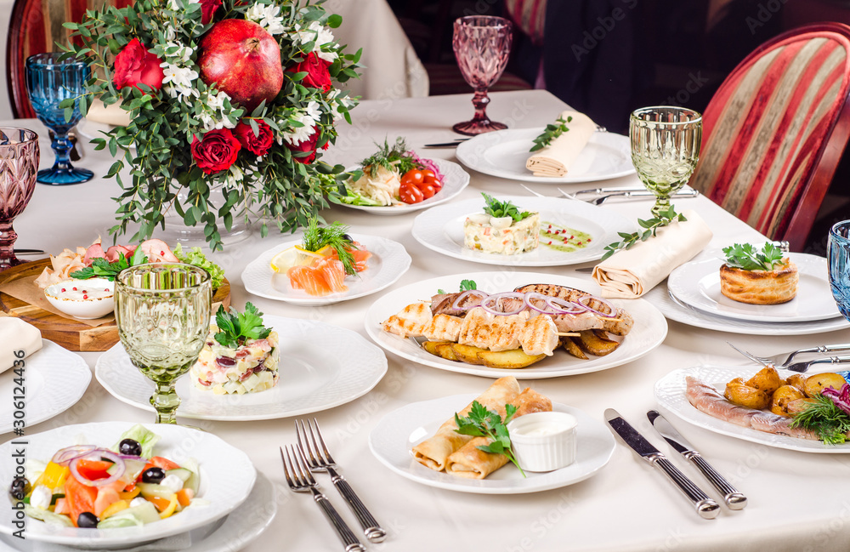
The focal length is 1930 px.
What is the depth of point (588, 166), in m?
2.499
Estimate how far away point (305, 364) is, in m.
1.803
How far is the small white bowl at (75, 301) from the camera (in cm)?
190.1
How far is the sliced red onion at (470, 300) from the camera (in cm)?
188.8
